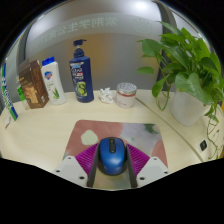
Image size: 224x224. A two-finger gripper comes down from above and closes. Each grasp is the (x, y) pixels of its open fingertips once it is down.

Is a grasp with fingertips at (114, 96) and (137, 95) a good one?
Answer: Yes

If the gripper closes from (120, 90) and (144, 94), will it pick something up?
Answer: No

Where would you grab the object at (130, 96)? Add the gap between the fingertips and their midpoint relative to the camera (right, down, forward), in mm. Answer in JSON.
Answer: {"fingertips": [[113, 92], [138, 96]], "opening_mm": 90, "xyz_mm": [50, -62, 305]}

